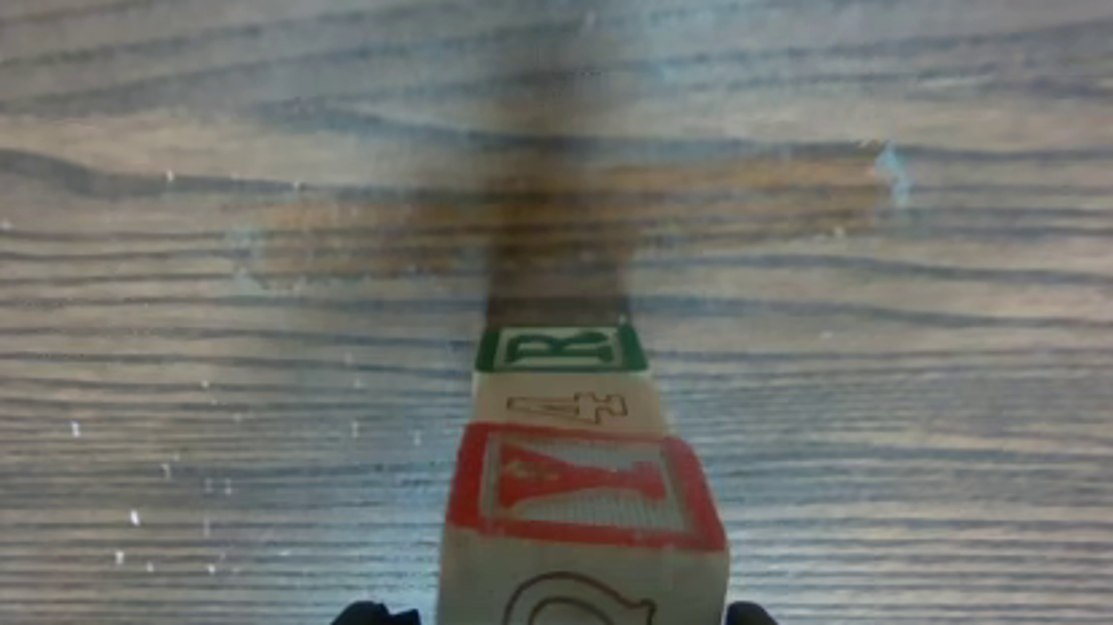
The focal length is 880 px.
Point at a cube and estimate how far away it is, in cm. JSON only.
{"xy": [580, 535], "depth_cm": 8.9}
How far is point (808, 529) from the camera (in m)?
0.188
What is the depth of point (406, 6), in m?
0.157
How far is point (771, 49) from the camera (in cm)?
15.9
